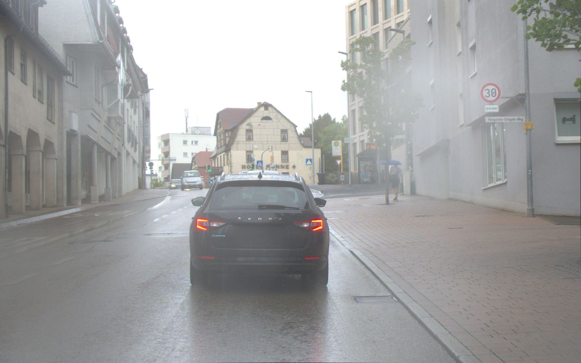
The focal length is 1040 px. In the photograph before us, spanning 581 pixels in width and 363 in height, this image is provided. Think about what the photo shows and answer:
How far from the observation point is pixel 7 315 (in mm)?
11269

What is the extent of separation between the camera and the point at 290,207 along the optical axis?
12215 millimetres

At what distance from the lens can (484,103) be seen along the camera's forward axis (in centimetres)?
3545

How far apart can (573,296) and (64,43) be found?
38.9m

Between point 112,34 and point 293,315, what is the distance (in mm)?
37680

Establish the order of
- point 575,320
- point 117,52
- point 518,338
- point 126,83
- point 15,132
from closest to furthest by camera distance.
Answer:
point 518,338 → point 575,320 → point 15,132 → point 117,52 → point 126,83

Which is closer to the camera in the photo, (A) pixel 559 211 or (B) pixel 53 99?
(A) pixel 559 211

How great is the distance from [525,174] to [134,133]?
37.6m

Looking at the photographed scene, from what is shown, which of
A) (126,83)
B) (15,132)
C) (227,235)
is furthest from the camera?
(126,83)

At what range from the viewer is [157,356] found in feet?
27.9

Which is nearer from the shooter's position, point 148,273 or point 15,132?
point 148,273

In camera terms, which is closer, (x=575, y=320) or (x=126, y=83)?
(x=575, y=320)

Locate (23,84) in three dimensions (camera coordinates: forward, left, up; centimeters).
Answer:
(3799, 972, 338)

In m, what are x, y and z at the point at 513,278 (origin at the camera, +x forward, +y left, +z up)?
(13.63, -2.96, -1.31)

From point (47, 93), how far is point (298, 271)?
105ft

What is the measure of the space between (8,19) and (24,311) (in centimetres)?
2609

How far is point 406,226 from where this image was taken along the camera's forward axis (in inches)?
1089

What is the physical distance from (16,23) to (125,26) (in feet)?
72.3

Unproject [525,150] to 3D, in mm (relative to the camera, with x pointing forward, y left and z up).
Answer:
(31280, -7157, 831)

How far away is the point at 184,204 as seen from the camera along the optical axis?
12083 millimetres

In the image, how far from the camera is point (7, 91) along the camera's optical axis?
35.4 meters

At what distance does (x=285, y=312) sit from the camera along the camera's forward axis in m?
11.9

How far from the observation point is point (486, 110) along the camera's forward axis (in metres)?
35.2
